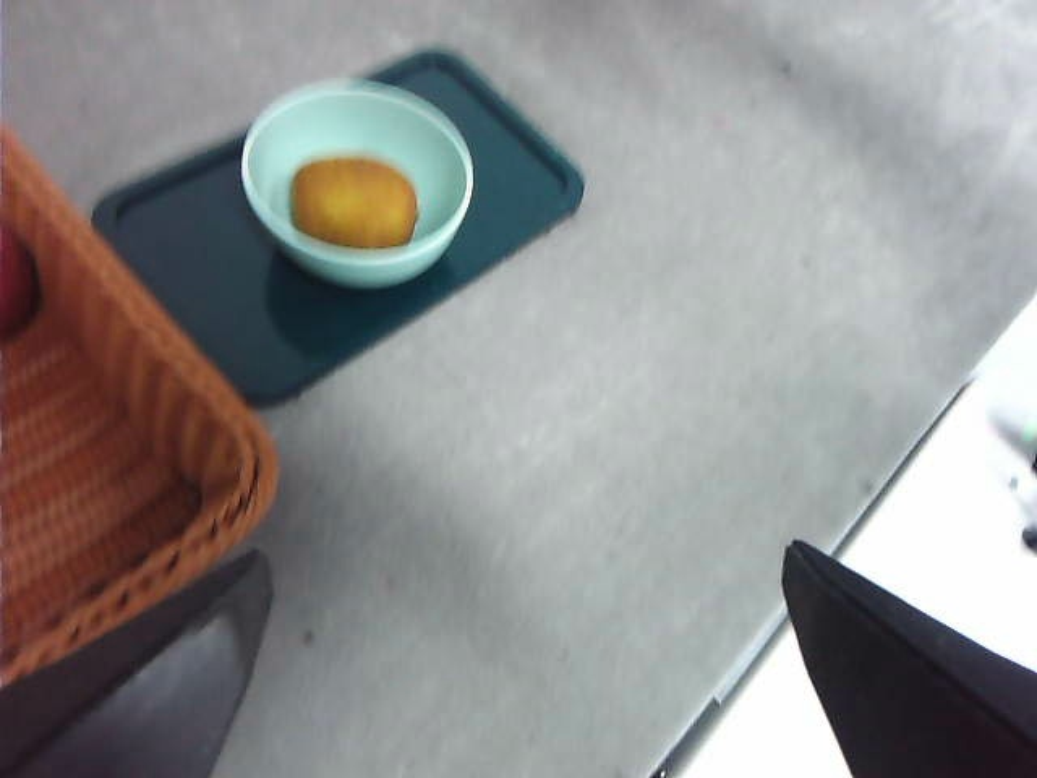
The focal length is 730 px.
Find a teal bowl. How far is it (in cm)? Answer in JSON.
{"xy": [271, 162], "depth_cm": 41.3}
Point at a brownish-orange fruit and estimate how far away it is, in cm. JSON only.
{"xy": [354, 200], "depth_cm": 39.9}
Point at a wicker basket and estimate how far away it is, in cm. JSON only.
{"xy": [98, 470], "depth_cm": 35.0}
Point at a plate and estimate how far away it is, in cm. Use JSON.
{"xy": [179, 245], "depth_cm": 41.9}
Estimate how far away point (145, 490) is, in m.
0.350
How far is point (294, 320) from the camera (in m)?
0.410
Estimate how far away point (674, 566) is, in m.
0.390
